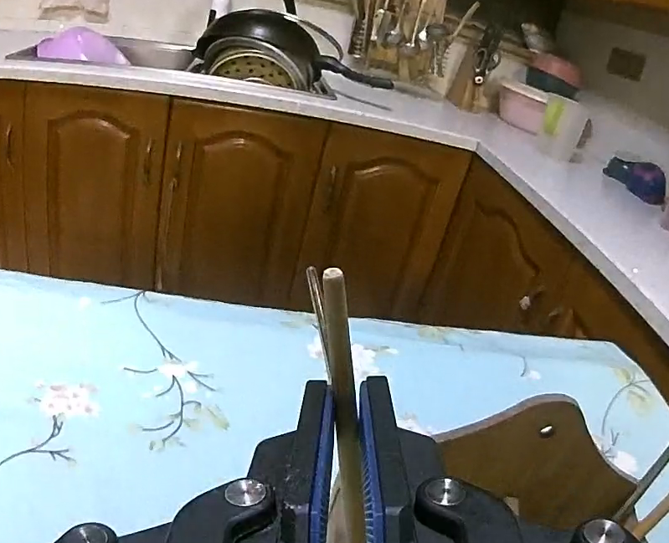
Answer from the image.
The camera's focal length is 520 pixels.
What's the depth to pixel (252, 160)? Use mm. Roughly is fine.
About 1126 mm.
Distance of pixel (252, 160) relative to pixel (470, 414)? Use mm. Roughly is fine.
About 851 mm.
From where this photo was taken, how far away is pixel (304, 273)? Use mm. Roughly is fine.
About 1303 mm.
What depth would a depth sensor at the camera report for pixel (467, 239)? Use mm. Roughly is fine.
About 1183 mm.
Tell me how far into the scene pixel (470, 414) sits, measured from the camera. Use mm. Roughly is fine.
About 422 mm.
